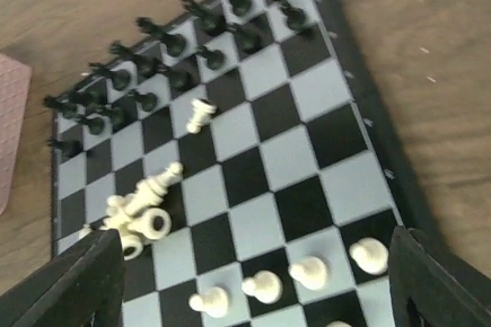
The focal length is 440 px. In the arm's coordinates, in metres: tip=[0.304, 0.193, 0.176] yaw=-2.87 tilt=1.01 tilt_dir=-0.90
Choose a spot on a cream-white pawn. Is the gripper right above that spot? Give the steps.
Cream-white pawn: at (369, 254)
Going straight down, the gripper lands at: (427, 291)
Offset right in the image ≈ -0.019 m
Offset up in the image ≈ 0.016 m
Image right, in the arm's axes = (cos(yaw), sin(yaw)) = (cos(-2.87), sin(-2.87)) = (-0.963, -0.268)
Image up, in the arm's axes = (-sin(yaw), cos(yaw)) = (0.268, -0.963)
Move = offset right × image right + offset up × image up = -0.019 × (-0.963, -0.268) + 0.016 × (0.268, -0.963) = (0.023, -0.010) m
New position = tip + move = (0.304, 0.193) + (0.023, -0.010) = (0.327, 0.183) m
Distance to move = √(0.023² + (-0.010)²) = 0.025 m
Lined up (within 0.02 m)? 0.025 ≥ 0.02, so no
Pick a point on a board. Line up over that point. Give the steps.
Board: at (297, 173)
Going straight down, the gripper lands at: (427, 291)
Offset right in the image ≈ -0.059 m
Offset up in the image ≈ 0.064 m
Image right, in the arm's axes = (cos(yaw), sin(yaw)) = (cos(-2.87), sin(-2.87)) = (-0.963, -0.268)
Image up, in the arm's axes = (-sin(yaw), cos(yaw)) = (0.268, -0.963)
Move = offset right × image right + offset up × image up = -0.059 × (-0.963, -0.268) + 0.064 × (0.268, -0.963) = (0.074, -0.046) m
New position = tip + move = (0.304, 0.193) + (0.074, -0.046) = (0.378, 0.147) m
Distance to move = √(0.074² + (-0.046)²) = 0.087 m
Lined up to begin with (within 0.02 m)? 0.087 ≥ 0.02, so no
